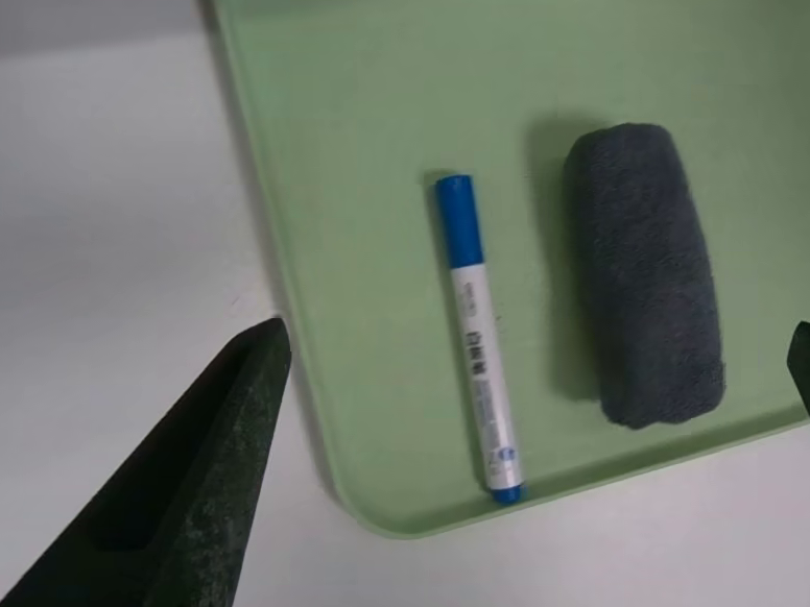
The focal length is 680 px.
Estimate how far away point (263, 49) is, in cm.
27.2
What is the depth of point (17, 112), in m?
0.26
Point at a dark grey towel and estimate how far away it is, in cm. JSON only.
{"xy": [645, 274], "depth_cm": 27.1}
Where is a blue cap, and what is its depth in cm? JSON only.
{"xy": [455, 199], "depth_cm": 28.1}
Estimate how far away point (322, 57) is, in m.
0.28
